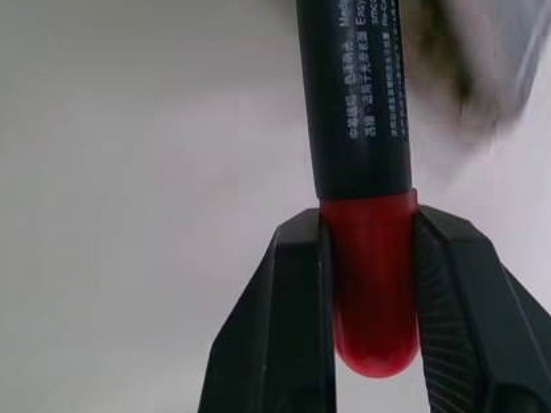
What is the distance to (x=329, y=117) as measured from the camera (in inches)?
3.36

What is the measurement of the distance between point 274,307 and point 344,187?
0.028 meters

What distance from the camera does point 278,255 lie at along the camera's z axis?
0.244 ft

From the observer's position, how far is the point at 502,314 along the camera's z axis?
6.3 cm

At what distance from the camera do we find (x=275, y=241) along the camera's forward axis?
0.078m

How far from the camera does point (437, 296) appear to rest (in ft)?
0.244

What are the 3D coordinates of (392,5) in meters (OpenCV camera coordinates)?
(0.019, -0.033, 0.083)

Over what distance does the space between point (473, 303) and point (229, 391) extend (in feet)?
0.103

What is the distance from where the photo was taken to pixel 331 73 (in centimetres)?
8.3

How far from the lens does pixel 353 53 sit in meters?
0.082

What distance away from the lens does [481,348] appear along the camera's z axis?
0.060m

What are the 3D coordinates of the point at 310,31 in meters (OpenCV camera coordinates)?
(0.006, -0.028, 0.084)

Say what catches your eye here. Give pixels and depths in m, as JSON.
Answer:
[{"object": "red marker", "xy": [372, 290], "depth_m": 0.088}]
